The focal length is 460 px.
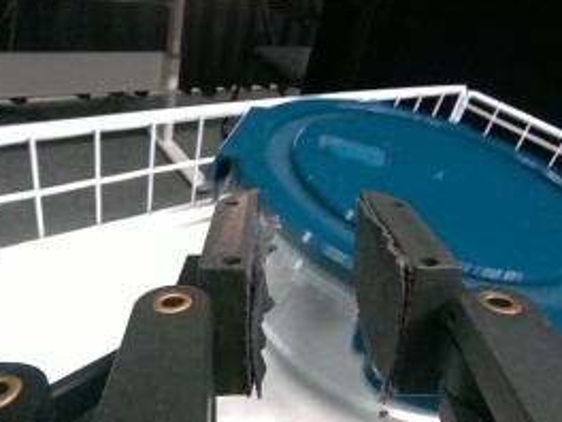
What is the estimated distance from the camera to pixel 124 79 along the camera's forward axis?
1.71 metres

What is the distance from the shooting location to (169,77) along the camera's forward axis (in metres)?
1.73

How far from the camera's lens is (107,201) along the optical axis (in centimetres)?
159.0

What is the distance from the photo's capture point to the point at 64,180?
164.1cm

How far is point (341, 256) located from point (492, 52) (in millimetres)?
1283

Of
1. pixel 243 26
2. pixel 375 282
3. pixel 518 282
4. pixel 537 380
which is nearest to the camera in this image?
pixel 537 380

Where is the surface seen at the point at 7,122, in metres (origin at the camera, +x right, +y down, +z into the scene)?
(-1.101, -0.355, 1.818)

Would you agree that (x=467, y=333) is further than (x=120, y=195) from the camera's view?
No

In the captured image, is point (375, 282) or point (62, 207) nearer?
point (375, 282)

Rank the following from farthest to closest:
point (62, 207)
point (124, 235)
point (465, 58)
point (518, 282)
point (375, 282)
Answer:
point (62, 207) → point (465, 58) → point (124, 235) → point (518, 282) → point (375, 282)

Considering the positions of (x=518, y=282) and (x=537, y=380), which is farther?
(x=518, y=282)

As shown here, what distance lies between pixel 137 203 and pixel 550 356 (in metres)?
1.65

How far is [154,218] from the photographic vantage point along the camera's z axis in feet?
0.76

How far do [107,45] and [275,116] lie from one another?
202.1cm

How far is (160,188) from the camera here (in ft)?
5.65

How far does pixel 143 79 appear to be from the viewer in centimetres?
174.7

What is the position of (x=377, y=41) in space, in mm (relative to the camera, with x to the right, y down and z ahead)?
(295, -518, 1429)

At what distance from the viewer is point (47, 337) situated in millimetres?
163

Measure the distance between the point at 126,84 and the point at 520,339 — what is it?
6.022 feet

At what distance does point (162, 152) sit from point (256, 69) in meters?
0.89

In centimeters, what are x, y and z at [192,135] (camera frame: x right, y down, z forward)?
(-40.3, -34.3, 209.5)

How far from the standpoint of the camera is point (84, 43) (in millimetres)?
1893

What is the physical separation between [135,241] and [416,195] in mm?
129
